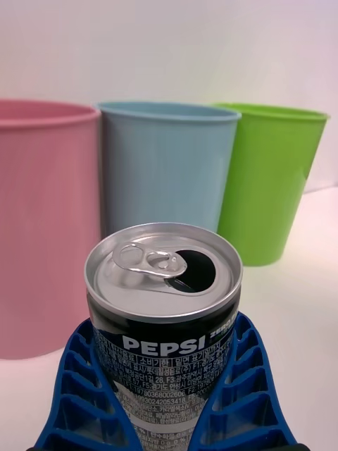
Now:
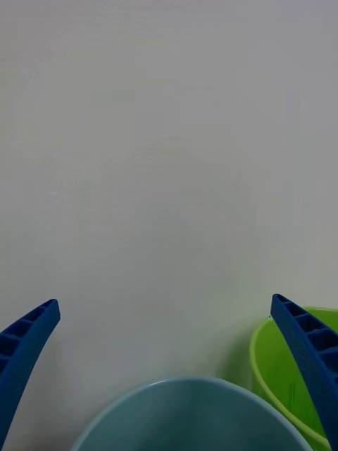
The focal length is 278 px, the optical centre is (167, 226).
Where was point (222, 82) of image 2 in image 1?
out of view
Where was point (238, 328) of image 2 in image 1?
[207, 100]
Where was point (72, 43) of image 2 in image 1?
out of view
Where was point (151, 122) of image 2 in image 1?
out of view
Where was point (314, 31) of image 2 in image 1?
out of view
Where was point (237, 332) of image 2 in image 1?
[207, 102]
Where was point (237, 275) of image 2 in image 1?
[211, 53]
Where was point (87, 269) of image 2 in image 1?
out of view
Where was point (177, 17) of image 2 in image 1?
out of view
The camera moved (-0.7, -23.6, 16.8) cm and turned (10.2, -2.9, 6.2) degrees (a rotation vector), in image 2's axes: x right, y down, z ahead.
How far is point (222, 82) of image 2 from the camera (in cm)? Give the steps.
In image 1: out of view, so can't triangulate
Depth: about 22.8 cm
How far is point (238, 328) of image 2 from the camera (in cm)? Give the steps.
In image 1: (207, 100)
Lens distortion: small
Corrected for the turn = (207, 100) rotated by (-10.2, 2.9, -6.2) degrees = (208, 151)
Shift in y = 151 - 328 = -177 px
Pixels from centre = 151 - 226 = -75 px
Depth = (focal length * move down - pixels from centre * move ahead) / shift = (278 * (-23.6) - (-75) * 16.8) / (-177) = (-6560.8 - (-1260)) / (-177) = -5300.8 / (-177) = 29.9 cm
